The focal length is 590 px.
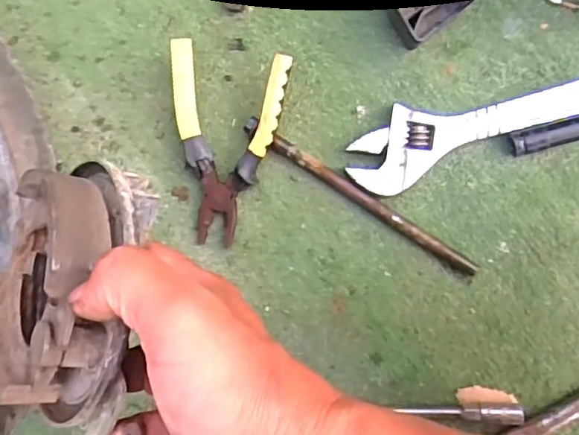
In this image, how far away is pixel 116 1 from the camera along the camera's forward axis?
0.536 meters

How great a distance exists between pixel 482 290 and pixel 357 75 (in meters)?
0.210

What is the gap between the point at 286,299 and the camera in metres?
0.521

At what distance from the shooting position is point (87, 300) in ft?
0.738

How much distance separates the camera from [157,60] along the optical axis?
530 mm

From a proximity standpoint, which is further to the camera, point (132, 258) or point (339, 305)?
point (339, 305)

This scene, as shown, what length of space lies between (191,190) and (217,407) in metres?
0.343

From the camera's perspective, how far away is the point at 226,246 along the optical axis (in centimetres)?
52.2

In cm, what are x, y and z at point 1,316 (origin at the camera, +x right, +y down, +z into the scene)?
(-15.1, 5.2, 31.1)

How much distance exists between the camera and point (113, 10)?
0.536m

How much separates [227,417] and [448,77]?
384 millimetres

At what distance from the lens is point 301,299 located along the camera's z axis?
518mm

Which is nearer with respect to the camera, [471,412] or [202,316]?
[202,316]

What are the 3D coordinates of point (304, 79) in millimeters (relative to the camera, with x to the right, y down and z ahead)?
(13, -120, 515)

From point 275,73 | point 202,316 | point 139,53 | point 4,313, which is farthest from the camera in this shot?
point 139,53

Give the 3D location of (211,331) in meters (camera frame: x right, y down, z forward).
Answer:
(-0.027, 0.039, 0.204)

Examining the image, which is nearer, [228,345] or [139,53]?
[228,345]

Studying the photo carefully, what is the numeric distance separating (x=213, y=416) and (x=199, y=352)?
2.2 cm

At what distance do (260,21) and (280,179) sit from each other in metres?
0.139

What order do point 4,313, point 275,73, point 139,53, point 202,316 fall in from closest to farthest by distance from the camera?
1. point 202,316
2. point 4,313
3. point 275,73
4. point 139,53

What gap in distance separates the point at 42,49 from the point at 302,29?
23.9 cm

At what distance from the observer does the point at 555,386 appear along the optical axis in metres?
0.490

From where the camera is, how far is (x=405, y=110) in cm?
48.6
